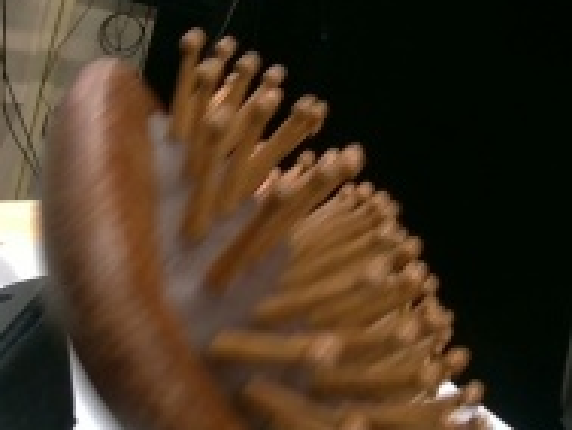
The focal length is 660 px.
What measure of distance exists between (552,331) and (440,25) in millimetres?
618

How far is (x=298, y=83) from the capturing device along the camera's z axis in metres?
1.581

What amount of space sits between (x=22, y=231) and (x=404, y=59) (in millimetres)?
1057

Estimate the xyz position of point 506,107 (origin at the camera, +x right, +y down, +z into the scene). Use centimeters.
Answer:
(40.3, -19.4, 124.8)

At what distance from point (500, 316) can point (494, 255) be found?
0.117 m

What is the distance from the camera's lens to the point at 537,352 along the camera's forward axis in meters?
1.224

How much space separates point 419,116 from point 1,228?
104.1 centimetres

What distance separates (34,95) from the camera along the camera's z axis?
1565mm

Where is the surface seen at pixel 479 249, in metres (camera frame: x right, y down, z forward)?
(0.375, 0.070, 1.297)

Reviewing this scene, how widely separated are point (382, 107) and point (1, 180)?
0.979 metres

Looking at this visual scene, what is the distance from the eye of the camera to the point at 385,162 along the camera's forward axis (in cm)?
143.1

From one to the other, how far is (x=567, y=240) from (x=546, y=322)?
0.506 ft

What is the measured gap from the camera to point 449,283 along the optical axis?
52.72 inches

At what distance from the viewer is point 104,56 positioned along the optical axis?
1.641 meters

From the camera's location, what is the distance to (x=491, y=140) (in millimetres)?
1274

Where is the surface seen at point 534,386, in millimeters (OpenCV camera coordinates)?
(462, 320, 1226)

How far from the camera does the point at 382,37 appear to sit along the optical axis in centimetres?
141.7

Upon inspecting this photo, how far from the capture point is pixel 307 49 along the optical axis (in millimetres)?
1545
